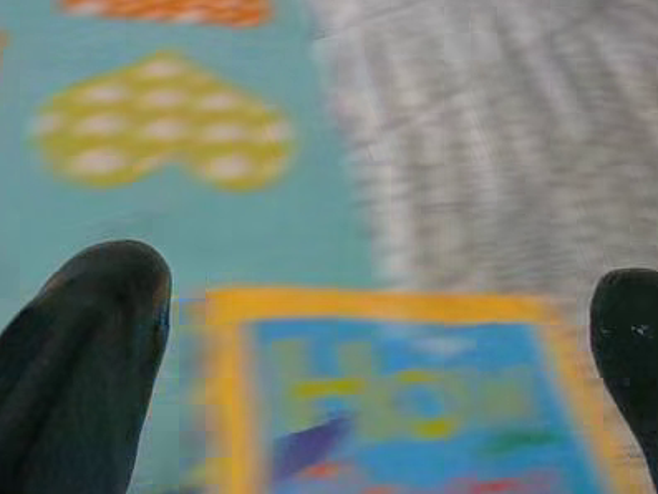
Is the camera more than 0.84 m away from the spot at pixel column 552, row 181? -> No
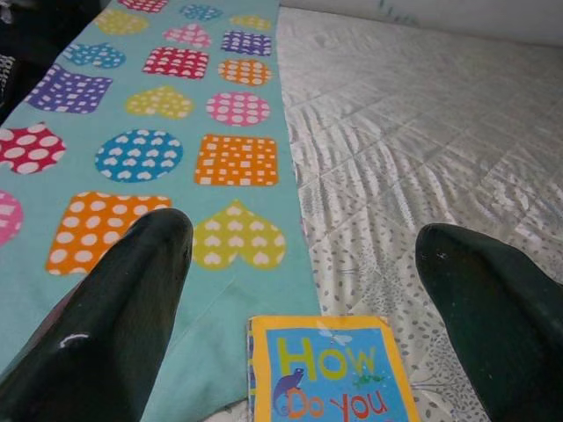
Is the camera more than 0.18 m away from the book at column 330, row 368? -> Yes
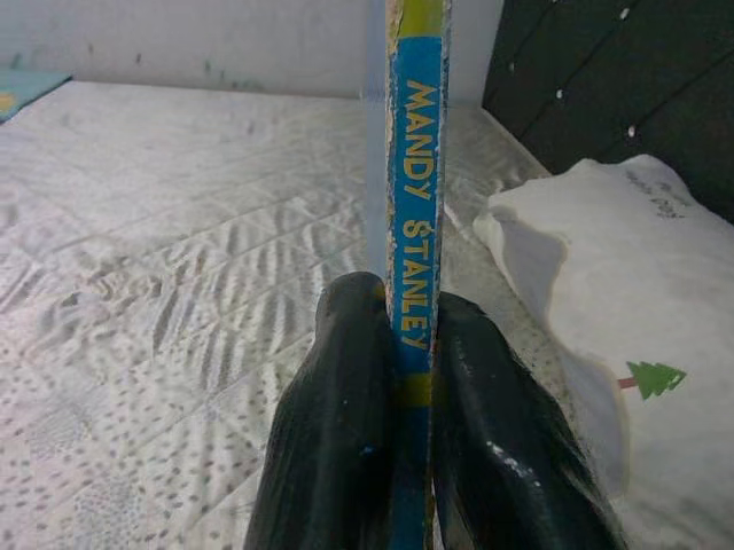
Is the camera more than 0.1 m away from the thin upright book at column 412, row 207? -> No
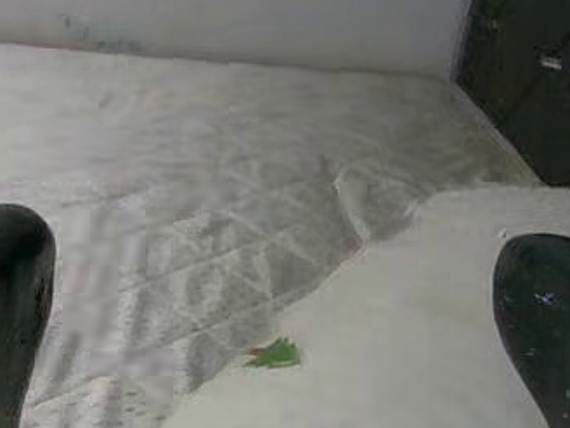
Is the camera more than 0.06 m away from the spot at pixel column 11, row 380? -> Yes
